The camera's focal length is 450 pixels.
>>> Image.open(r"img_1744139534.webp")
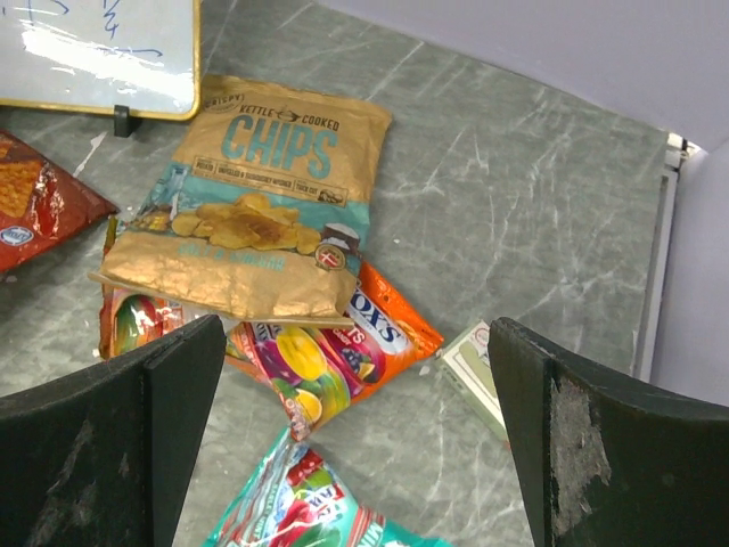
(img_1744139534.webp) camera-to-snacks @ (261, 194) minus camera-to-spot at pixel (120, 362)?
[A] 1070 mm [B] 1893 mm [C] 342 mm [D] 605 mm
C
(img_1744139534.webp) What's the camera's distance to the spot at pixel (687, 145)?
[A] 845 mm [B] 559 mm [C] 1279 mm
B
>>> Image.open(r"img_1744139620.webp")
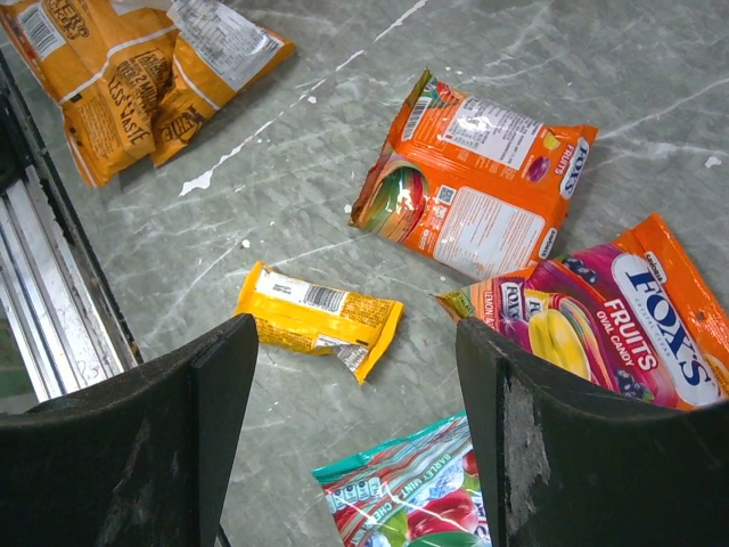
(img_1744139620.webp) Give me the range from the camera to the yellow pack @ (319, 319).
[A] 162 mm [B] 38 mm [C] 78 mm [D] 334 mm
D
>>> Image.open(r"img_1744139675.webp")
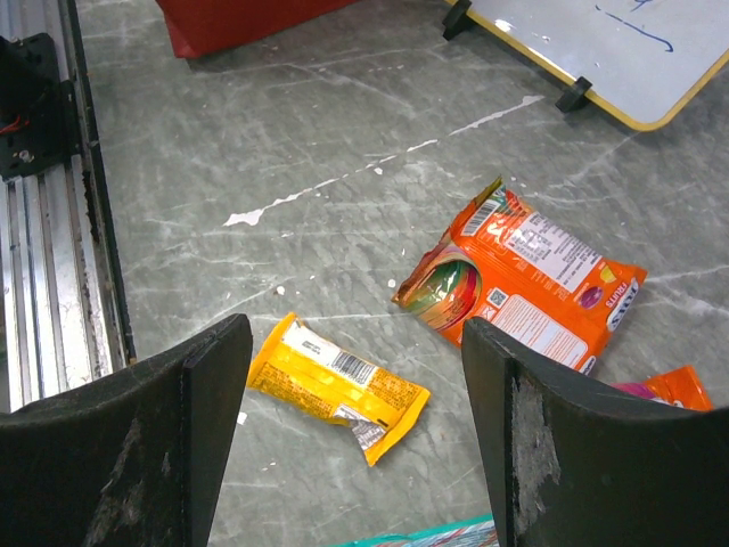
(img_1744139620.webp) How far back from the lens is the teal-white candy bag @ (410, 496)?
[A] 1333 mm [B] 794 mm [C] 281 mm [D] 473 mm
C
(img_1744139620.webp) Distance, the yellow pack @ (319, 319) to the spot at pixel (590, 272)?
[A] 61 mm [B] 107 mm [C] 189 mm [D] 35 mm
C
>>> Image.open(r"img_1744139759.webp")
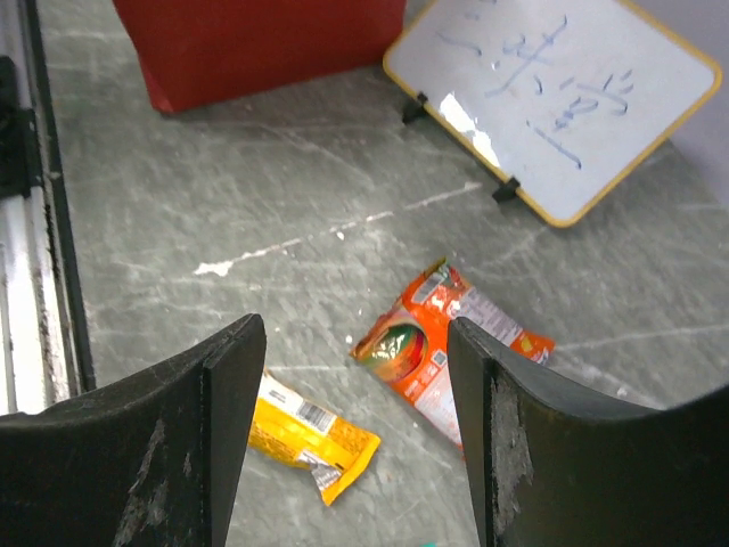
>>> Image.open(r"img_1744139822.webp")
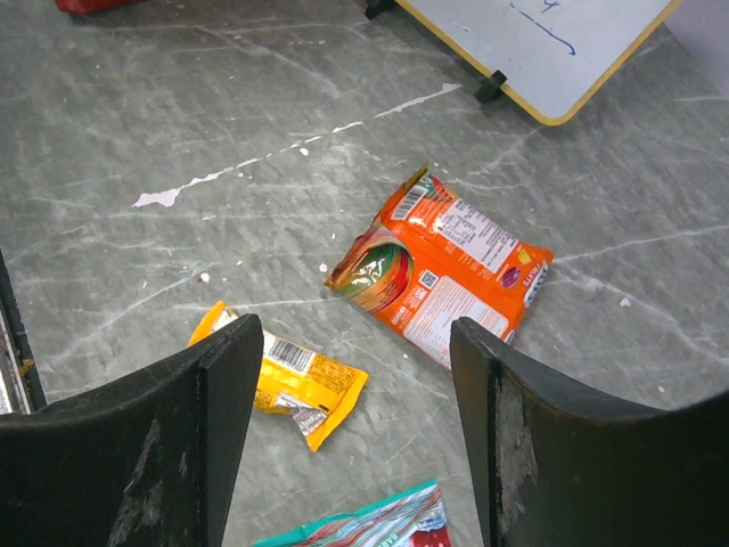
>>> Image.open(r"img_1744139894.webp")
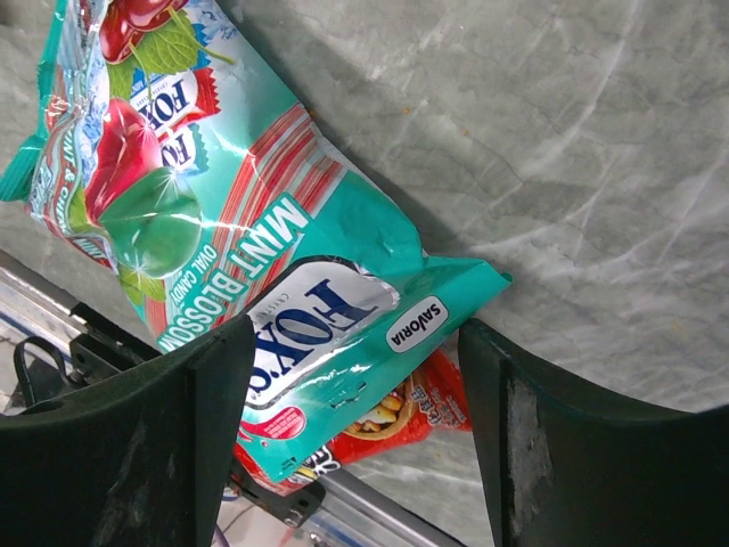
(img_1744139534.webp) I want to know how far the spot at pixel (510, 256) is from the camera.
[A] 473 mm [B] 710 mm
A
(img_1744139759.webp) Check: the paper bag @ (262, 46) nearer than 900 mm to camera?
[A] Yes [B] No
A
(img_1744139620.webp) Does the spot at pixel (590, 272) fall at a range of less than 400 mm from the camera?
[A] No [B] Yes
B
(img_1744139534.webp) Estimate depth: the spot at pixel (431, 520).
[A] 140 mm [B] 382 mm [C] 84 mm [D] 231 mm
B
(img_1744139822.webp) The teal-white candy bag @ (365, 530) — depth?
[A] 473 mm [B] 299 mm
B
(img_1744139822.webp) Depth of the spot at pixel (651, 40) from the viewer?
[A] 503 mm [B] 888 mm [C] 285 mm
A
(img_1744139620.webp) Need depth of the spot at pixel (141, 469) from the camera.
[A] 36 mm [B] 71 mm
B
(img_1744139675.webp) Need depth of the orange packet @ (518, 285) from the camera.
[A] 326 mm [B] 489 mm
A
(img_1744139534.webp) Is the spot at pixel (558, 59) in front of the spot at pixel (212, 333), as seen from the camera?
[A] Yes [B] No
B
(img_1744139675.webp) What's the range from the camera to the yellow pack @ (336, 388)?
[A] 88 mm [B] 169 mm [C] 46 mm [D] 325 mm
D
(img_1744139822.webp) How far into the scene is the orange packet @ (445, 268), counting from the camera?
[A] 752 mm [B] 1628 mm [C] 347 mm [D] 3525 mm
C
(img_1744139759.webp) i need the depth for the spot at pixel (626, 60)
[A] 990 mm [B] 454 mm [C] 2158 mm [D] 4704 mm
B
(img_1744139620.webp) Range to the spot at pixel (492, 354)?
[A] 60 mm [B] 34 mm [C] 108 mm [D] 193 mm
C
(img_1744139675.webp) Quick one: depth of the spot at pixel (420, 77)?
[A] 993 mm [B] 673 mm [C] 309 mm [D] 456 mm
D
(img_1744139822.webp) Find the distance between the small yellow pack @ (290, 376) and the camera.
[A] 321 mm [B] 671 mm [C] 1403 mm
A
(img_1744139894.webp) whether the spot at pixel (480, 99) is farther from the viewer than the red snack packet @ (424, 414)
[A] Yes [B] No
B
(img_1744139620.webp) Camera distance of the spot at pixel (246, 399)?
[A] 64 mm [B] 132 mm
B
